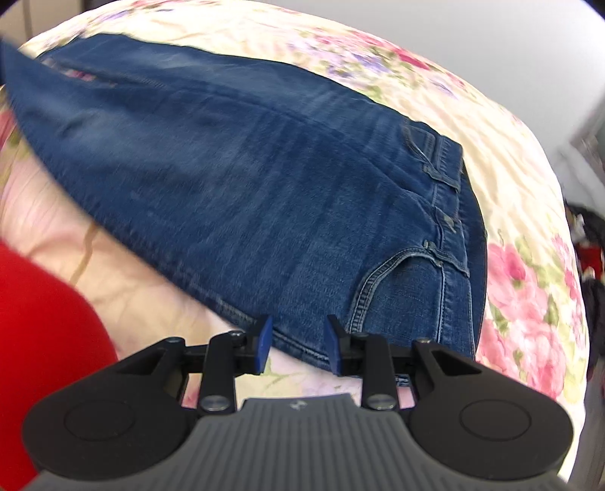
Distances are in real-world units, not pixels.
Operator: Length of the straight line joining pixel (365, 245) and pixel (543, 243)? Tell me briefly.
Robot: Pixel (365, 245) and pixel (543, 243) are 32.2 centimeters apart.
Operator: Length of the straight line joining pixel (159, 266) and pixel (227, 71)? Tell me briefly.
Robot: Pixel (159, 266) and pixel (227, 71) are 35.6 centimeters apart.
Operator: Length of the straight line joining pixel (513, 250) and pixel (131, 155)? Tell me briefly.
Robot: Pixel (513, 250) and pixel (131, 155) are 49.1 centimeters apart.
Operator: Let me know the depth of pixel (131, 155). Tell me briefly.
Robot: The distance between the lens and pixel (131, 155) is 25.3 centimeters.
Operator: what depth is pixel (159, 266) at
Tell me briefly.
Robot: From the lens, pixel (159, 266) is about 22.0 centimeters away.
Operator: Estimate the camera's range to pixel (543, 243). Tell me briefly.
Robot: Pixel (543, 243) lies at roughly 31.6 centimeters from the camera.
